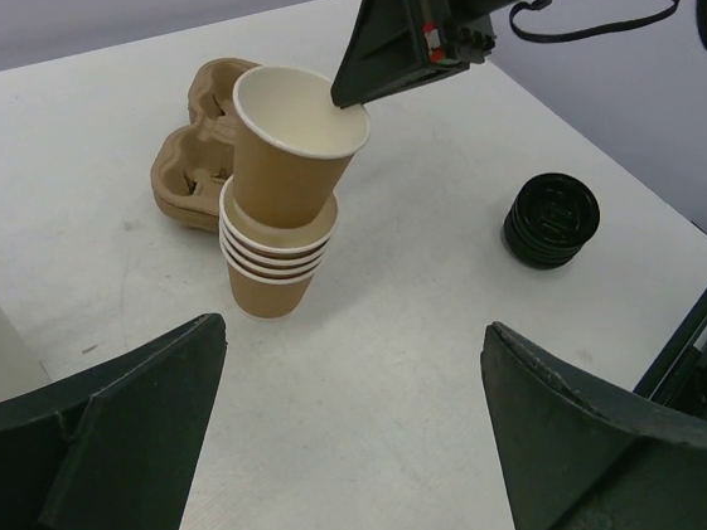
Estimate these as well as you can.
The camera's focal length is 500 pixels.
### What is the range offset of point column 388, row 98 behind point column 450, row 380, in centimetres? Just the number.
22.0

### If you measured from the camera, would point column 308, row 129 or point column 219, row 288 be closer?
point column 308, row 129

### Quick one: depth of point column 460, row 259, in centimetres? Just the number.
54.9

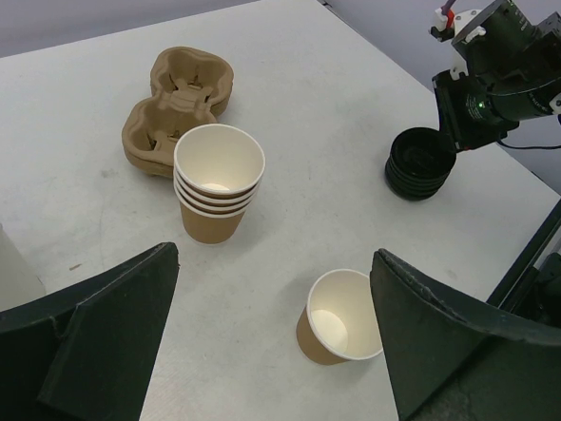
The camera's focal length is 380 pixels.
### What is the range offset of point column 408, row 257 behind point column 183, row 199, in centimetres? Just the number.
13.9

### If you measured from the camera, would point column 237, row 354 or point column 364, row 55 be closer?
point column 237, row 354

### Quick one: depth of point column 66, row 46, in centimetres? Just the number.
58.1

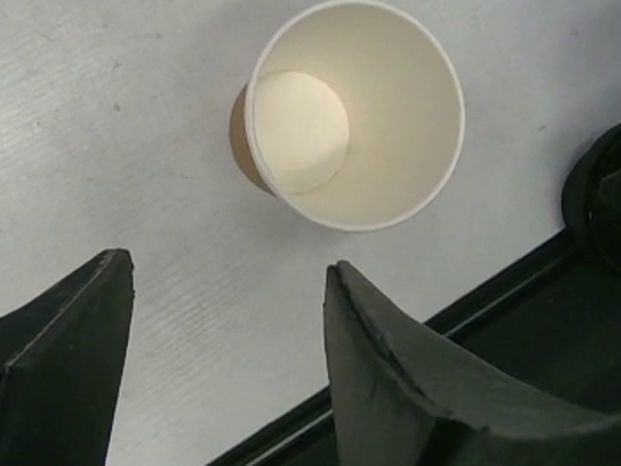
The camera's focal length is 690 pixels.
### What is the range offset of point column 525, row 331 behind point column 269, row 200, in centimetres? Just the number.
5.3

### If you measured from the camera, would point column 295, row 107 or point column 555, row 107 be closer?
point column 295, row 107

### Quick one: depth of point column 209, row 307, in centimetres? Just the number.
33.6

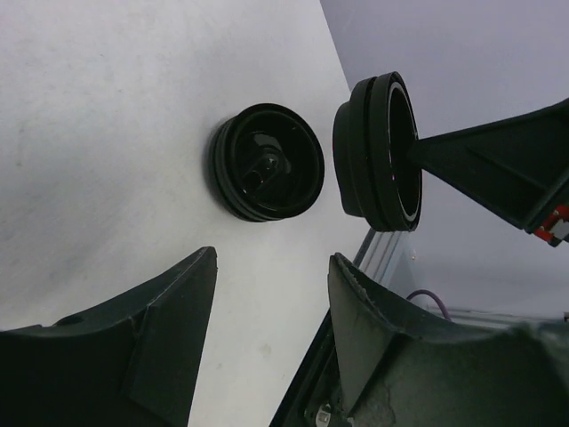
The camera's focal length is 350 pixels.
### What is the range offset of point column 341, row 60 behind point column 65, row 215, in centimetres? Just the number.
31.0

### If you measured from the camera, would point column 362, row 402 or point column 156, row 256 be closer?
point column 362, row 402

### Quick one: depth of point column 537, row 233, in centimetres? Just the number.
18.3

